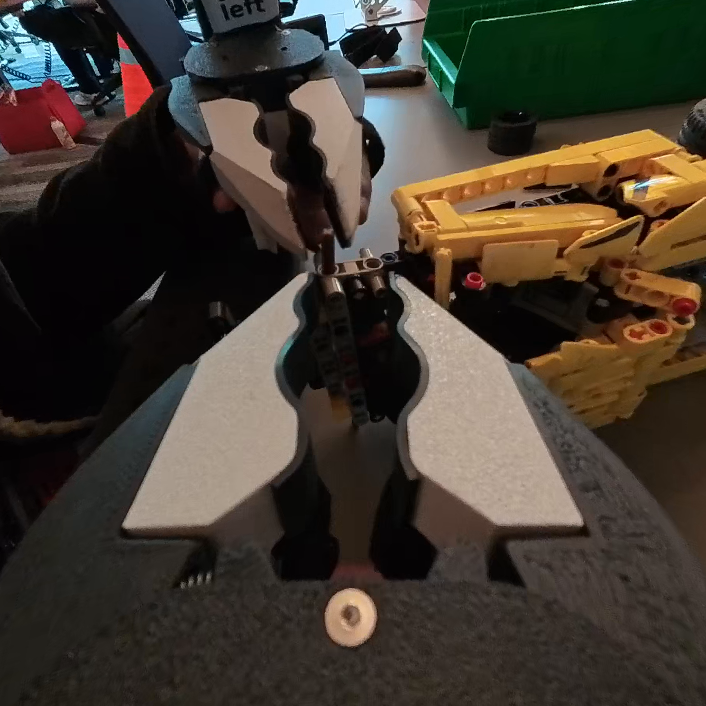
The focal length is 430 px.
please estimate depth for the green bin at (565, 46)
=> 0.382 meters
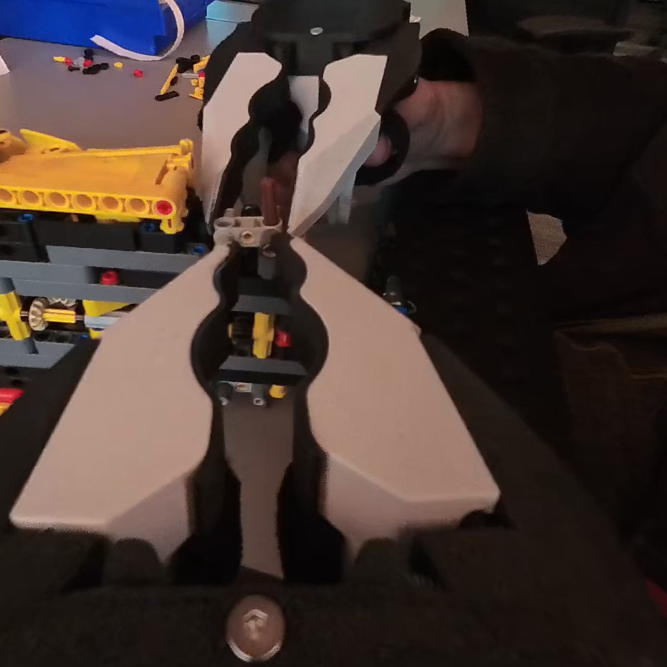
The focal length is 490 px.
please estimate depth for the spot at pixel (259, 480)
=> 0.211 meters
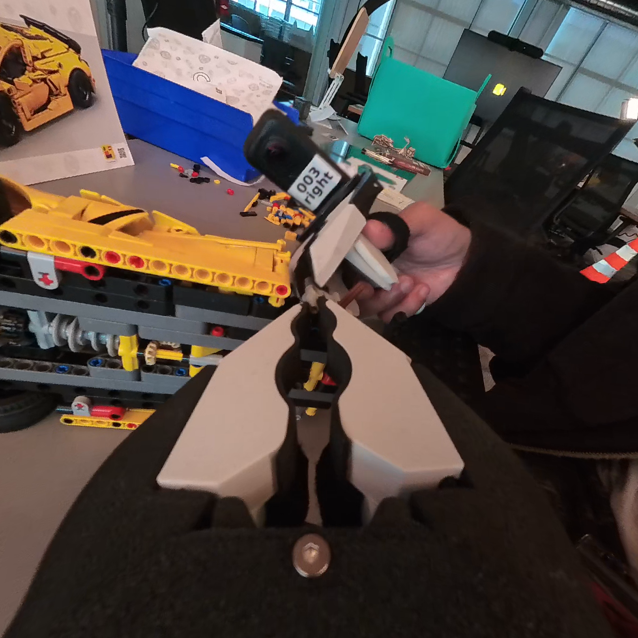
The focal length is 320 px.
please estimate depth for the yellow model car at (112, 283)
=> 0.127 meters
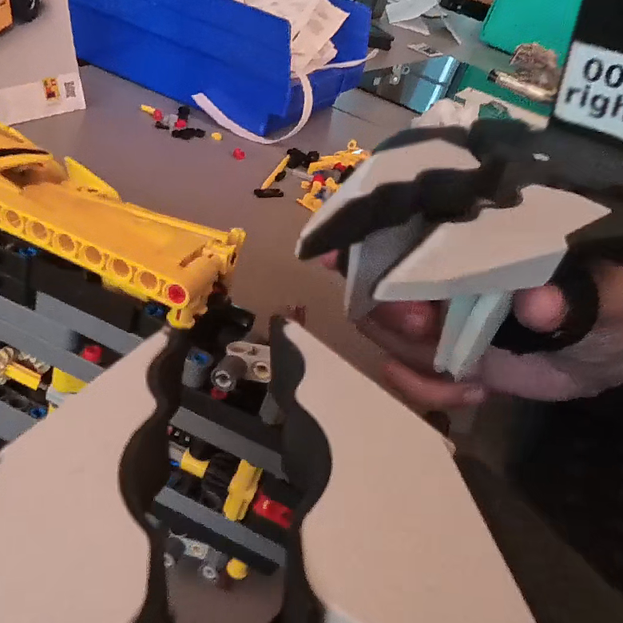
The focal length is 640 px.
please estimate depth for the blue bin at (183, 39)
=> 0.613 meters
